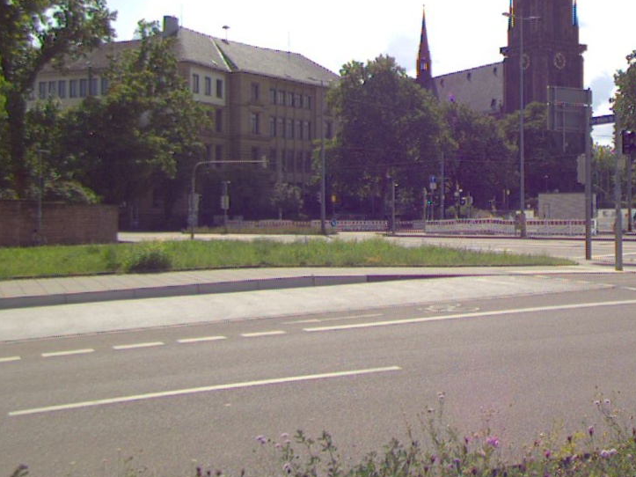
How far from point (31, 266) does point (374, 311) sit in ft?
26.7

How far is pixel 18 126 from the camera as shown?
6090 cm

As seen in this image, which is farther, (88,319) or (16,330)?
(88,319)

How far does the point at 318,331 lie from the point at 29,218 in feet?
127

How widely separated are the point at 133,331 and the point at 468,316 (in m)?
3.96

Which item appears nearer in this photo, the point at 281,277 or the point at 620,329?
the point at 620,329

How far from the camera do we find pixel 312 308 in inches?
478

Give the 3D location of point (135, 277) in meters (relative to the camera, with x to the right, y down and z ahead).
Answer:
(-2.94, 0.61, 15.17)

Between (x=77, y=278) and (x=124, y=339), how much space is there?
5721 mm

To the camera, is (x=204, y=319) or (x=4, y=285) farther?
(x=4, y=285)

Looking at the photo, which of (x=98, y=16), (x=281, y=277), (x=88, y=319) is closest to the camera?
(x=88, y=319)

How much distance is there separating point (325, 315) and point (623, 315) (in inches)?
145

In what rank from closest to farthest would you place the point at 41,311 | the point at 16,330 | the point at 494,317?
the point at 494,317, the point at 16,330, the point at 41,311

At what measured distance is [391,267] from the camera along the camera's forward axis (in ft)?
53.4

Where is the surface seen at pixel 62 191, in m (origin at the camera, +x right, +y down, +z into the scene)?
(-13.47, -2.50, 49.86)

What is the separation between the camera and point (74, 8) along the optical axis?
61.2 m

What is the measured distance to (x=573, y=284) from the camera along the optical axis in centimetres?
1345

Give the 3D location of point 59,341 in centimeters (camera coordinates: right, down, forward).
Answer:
(-271, 105, 1004)

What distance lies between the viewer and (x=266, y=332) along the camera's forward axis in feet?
31.9

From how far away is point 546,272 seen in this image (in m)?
15.7

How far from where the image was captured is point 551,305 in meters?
11.3

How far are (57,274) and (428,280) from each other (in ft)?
21.3

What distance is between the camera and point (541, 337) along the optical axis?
8.68 m
